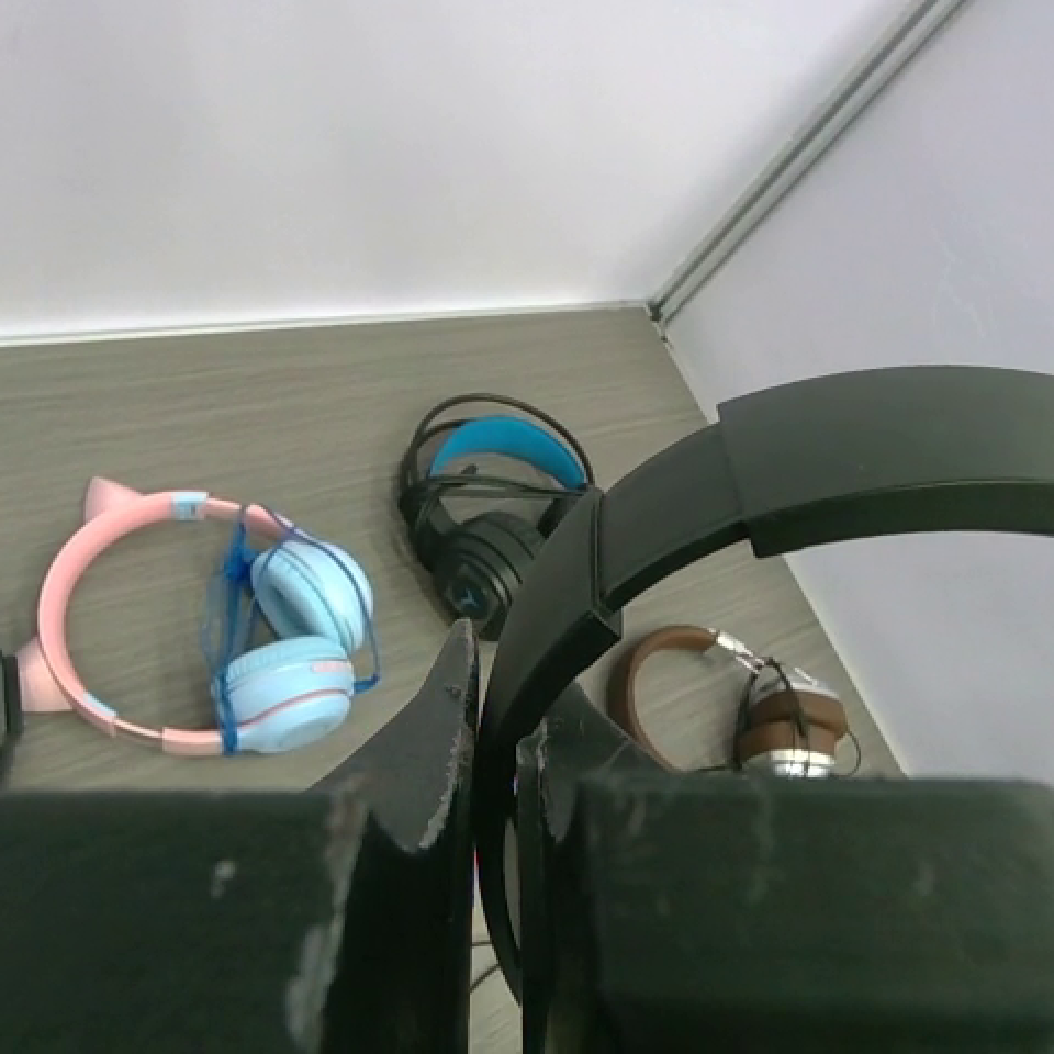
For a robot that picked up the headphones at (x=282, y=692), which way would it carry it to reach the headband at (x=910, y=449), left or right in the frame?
right
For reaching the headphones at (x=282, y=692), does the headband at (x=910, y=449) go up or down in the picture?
down
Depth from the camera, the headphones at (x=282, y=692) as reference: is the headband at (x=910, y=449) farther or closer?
closer
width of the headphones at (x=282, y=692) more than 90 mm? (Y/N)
Y
